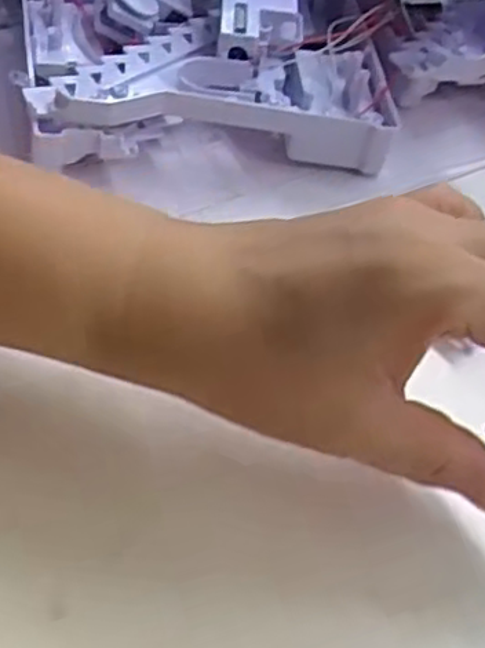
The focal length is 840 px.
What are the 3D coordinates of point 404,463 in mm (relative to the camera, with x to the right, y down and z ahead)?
(43, 37, 225)

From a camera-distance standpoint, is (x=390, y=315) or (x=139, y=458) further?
(x=139, y=458)

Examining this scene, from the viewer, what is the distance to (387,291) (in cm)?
20.0

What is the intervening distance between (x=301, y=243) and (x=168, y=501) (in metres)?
0.099

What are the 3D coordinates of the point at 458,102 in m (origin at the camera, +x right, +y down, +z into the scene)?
(0.111, -0.113, 0.424)

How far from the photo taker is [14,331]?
0.780 ft

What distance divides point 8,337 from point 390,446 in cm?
11.0

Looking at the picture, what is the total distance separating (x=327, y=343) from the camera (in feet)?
0.675

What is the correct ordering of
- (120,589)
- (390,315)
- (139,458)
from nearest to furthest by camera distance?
(390,315)
(120,589)
(139,458)

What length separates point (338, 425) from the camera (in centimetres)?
21.7

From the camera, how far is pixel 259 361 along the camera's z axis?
213 mm

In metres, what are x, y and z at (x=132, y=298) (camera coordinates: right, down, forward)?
(-0.029, -0.007, 0.223)

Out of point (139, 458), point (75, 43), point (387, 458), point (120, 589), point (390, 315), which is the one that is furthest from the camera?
point (75, 43)

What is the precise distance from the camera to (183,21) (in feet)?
1.349

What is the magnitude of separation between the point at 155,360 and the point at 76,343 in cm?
2.3

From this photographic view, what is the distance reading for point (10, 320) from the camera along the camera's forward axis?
0.776 ft

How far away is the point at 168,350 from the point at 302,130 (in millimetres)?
177

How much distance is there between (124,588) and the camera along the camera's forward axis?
24.8 cm

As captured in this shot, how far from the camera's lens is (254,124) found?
14.28 inches

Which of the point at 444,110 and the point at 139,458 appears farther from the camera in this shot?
the point at 444,110

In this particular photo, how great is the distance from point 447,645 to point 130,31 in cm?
30.0

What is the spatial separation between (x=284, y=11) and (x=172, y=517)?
0.245 m

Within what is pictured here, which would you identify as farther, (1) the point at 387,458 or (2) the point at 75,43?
(2) the point at 75,43
